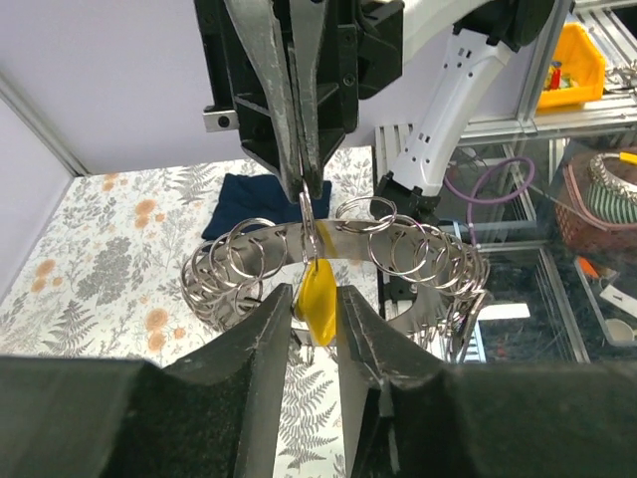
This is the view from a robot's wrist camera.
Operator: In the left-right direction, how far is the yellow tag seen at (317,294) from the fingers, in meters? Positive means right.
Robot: 0.002
